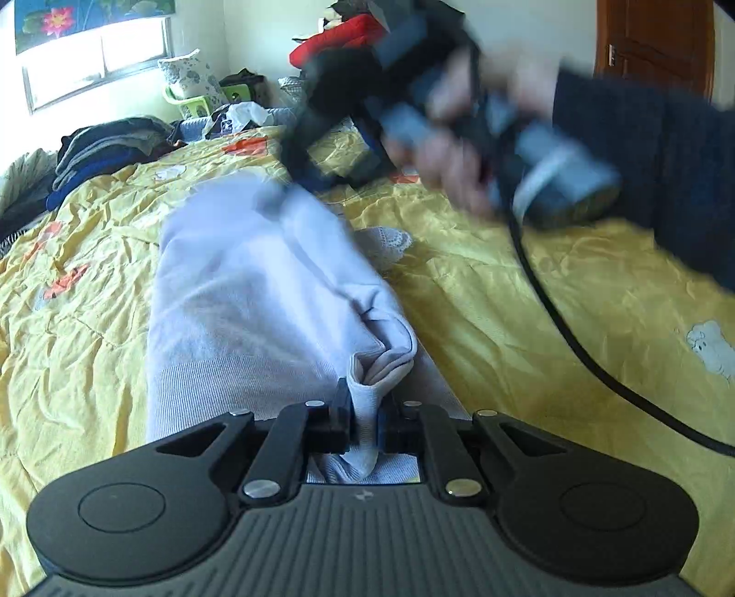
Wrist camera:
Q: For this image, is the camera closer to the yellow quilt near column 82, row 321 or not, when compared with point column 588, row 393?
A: No
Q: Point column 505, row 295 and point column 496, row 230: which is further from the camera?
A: Point column 496, row 230
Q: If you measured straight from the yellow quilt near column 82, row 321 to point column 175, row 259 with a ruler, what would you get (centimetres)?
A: Roughly 11.8cm
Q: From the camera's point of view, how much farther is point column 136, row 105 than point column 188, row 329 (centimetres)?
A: Roughly 138.5cm
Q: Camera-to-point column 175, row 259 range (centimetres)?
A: Roughly 22.0cm
